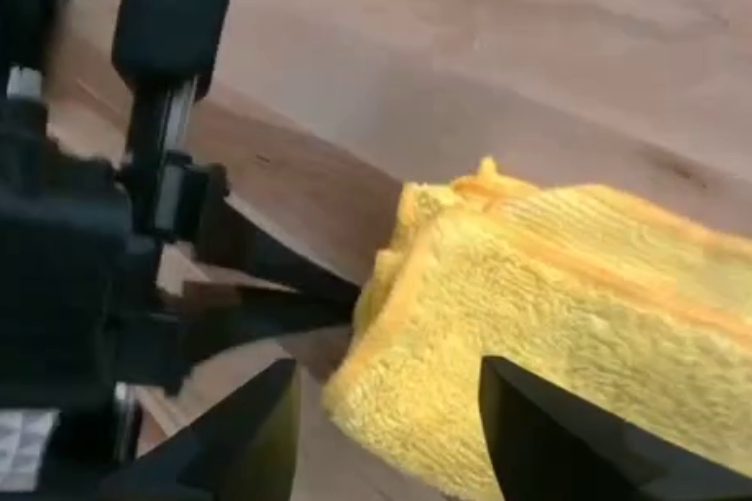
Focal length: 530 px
fingers to the folded towel at column 598, row 345 forward along the tool axis: 3.6 cm
fingertip-to-folded towel at column 598, row 345 lateral offset: 6.0 cm to the right
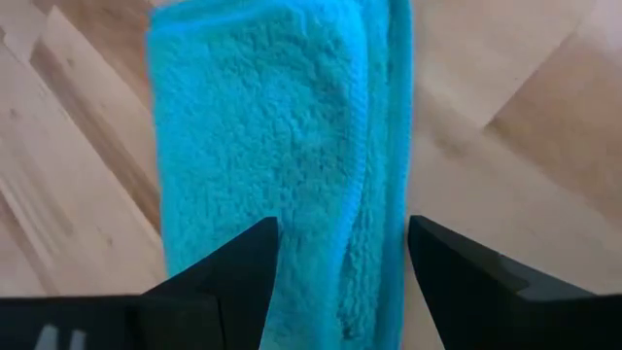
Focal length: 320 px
fingers to the folded teal towel at column 283, row 146 forward along the tool axis: 2.5 cm
fingertip-to-folded teal towel at column 283, row 146 lateral offset: 2.3 cm to the left
